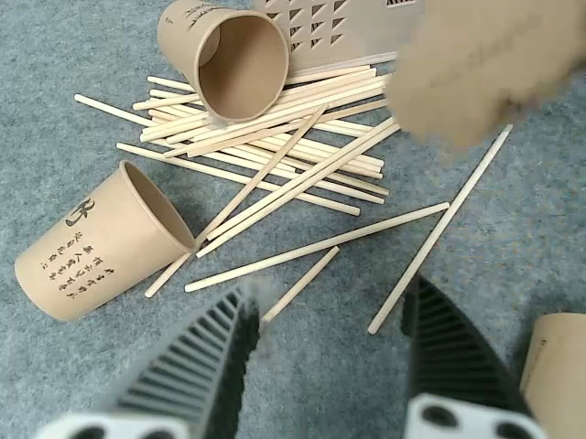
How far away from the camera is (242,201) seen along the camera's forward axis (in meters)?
0.309

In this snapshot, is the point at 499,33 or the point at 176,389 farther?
the point at 499,33

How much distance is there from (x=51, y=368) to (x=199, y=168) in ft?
0.553

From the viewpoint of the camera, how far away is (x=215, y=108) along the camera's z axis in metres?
0.302

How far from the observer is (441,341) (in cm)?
9.3

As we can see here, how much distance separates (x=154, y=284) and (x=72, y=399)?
8.6 centimetres

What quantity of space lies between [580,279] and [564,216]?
4.6 cm

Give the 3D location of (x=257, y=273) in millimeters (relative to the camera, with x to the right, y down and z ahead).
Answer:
(-24, 37, 291)

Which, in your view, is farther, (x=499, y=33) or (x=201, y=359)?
(x=499, y=33)

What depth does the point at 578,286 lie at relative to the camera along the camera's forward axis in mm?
281

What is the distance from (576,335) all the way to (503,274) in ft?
0.216

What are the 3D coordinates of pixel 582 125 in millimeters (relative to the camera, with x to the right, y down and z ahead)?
(228, -74, 324)

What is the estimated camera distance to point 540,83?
0.382 ft

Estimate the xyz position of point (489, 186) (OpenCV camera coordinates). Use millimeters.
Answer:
(148, -26, 309)

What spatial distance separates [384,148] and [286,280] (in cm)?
12.9

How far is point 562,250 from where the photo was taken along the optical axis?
29.0cm

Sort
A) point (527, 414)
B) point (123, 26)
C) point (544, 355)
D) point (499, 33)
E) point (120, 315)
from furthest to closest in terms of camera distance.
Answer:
point (123, 26)
point (120, 315)
point (544, 355)
point (499, 33)
point (527, 414)

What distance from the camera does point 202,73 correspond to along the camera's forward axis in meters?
0.334

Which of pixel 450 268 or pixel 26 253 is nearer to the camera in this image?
pixel 26 253

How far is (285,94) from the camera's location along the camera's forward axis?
1.085 ft

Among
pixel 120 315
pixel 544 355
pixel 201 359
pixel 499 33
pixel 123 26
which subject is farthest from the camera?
pixel 123 26

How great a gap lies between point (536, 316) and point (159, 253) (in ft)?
0.808

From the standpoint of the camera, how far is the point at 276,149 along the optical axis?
32.0 centimetres
